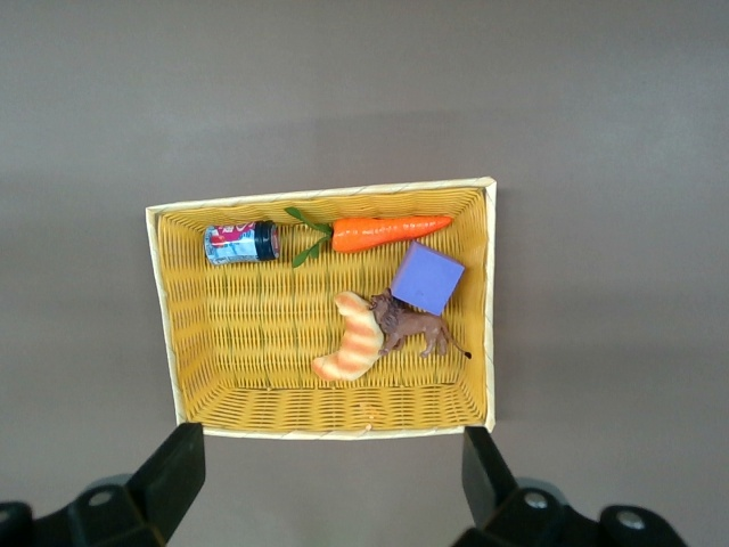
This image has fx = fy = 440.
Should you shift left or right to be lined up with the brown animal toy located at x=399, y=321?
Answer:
Right
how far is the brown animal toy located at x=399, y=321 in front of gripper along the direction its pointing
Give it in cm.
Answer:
36.2 centimetres
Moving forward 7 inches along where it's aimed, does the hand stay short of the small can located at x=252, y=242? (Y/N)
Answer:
Y
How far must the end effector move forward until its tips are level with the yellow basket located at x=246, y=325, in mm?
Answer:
411 millimetres
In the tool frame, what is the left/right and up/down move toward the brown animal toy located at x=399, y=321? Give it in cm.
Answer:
Right: 5.2 centimetres, down: 3.8 centimetres
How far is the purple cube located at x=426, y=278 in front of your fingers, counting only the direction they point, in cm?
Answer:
32.7 centimetres
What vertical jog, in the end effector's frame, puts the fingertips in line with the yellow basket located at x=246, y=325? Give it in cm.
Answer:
Down: 5.3 centimetres
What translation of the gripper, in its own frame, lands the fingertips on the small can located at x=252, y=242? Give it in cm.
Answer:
Left: 11.8 centimetres, up: 5.8 centimetres, forward: 35.3 centimetres
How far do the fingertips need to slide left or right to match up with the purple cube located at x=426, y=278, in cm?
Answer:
Right: 7.9 centimetres
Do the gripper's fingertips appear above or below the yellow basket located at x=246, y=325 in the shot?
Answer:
Below
